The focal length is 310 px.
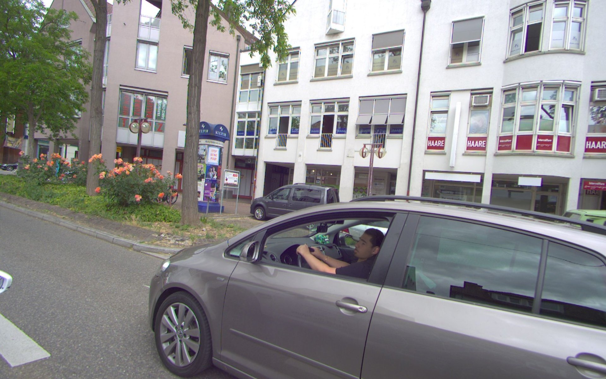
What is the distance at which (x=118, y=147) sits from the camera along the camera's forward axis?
27827 mm

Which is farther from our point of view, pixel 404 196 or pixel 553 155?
pixel 404 196

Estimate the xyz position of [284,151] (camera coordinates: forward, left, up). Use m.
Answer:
(20.44, 1.33, 2.92)

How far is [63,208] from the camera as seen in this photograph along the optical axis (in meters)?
9.76

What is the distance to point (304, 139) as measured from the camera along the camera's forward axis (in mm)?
19608

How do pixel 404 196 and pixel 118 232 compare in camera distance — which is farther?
pixel 404 196

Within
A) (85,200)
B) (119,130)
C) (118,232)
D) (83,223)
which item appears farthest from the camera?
(119,130)

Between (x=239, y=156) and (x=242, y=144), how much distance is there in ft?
3.47

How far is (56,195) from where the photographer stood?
10.9 m

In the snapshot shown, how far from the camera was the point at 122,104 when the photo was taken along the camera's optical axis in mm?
22797

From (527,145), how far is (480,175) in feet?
7.22

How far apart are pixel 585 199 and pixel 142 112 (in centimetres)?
2741

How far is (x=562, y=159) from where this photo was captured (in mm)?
13095

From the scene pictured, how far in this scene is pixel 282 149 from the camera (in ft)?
67.1

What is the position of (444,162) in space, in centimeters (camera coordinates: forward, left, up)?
(1563, -702, 173)

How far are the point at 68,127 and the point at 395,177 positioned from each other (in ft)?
67.3

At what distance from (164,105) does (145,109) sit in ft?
4.60

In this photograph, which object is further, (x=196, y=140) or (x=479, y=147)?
(x=479, y=147)

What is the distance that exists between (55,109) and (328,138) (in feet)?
51.2

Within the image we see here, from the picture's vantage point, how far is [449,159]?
1552 centimetres

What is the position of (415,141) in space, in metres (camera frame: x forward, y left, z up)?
(16.26, -5.82, 2.85)

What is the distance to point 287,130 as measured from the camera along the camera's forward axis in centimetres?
2380

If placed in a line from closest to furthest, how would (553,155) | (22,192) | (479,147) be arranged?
(22,192) → (553,155) → (479,147)
